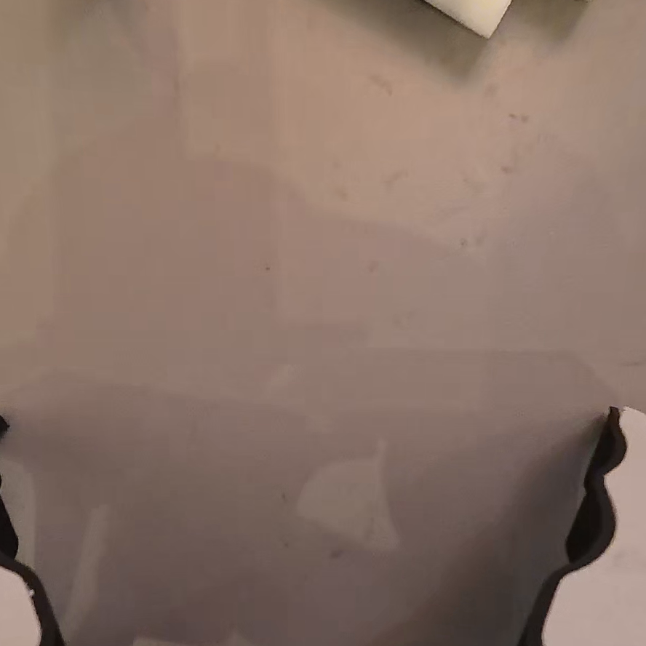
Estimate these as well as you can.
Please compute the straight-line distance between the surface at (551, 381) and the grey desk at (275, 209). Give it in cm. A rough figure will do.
Roughly 7 cm in a straight line.

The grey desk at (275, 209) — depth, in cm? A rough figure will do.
Roughly 14 cm from the viewpoint.

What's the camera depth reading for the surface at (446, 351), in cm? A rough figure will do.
It's 14 cm away.

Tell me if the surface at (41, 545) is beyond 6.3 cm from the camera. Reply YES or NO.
YES

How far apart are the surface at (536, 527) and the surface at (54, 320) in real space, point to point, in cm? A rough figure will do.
About 12 cm, straight-line.

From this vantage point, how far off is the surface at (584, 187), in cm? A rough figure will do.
Roughly 15 cm from the viewpoint.

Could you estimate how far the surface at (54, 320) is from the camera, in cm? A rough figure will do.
Maybe 13 cm.

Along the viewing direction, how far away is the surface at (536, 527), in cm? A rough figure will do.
Around 13 cm.

